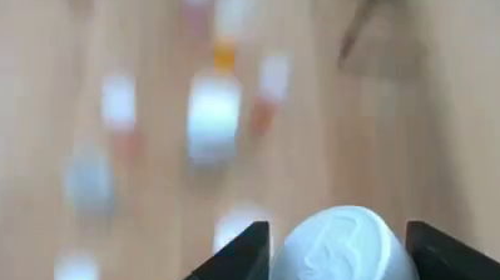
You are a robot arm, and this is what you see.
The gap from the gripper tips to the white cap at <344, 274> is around 2 cm.
